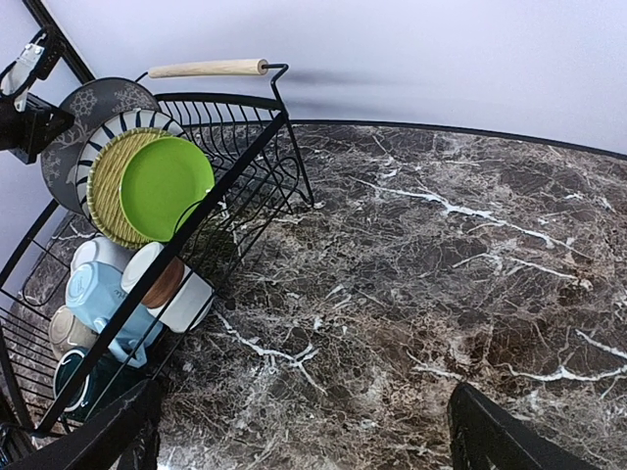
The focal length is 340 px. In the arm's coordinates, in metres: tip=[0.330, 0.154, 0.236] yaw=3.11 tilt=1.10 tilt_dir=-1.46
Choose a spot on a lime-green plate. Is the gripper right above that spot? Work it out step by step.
Lime-green plate: pixel (168, 175)
Where the gripper would land: (377, 432)
Error right in the image ≈ -0.244 m
Error up in the image ≈ 0.324 m
Image right, in the arm's axes = (cos(yaw), sin(yaw)) = (cos(3.11), sin(3.11)) = (-1.000, 0.032)
Image up, in the arm's axes = (-sin(yaw), cos(yaw)) = (-0.032, -1.000)
Move = error right × image right + error up × image up = -0.244 × (-1.000, 0.032) + 0.324 × (-0.032, -1.000) = (0.234, -0.332) m
Target = tip + move = (0.330, 0.154) + (0.234, -0.332) = (0.564, -0.178) m
Distance to move = √(0.234² + (-0.332)²) = 0.406 m
Lined up (within 0.02 m)? 0.406 ≥ 0.02, so no
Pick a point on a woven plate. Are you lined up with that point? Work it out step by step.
Woven plate: pixel (110, 164)
Where the gripper would land: (377, 432)
Error right in the image ≈ -0.299 m
Error up in the image ≈ 0.305 m
Image right, in the arm's axes = (cos(yaw), sin(yaw)) = (cos(3.11), sin(3.11)) = (-1.000, 0.032)
Image up, in the arm's axes = (-sin(yaw), cos(yaw)) = (-0.032, -1.000)
Move = error right × image right + error up × image up = -0.299 × (-1.000, 0.032) + 0.305 × (-0.032, -1.000) = (0.289, -0.315) m
Target = tip + move = (0.330, 0.154) + (0.289, -0.315) = (0.619, -0.161) m
Distance to move = √(0.289² + (-0.315)²) = 0.427 m
Lined up (within 0.02 m)? 0.427 ≥ 0.02, so no
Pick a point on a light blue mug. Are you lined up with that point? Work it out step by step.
Light blue mug: pixel (94, 294)
Where the gripper would land: (377, 432)
Error right in the image ≈ -0.260 m
Error up in the image ≈ 0.117 m
Image right, in the arm's axes = (cos(yaw), sin(yaw)) = (cos(3.11), sin(3.11)) = (-1.000, 0.032)
Image up, in the arm's axes = (-sin(yaw), cos(yaw)) = (-0.032, -1.000)
Move = error right × image right + error up × image up = -0.260 × (-1.000, 0.032) + 0.117 × (-0.032, -1.000) = (0.256, -0.125) m
Target = tip + move = (0.330, 0.154) + (0.256, -0.125) = (0.586, 0.029) m
Distance to move = √(0.256² + (-0.125)²) = 0.285 m
Lined up (within 0.02 m)? 0.285 ≥ 0.02, so no
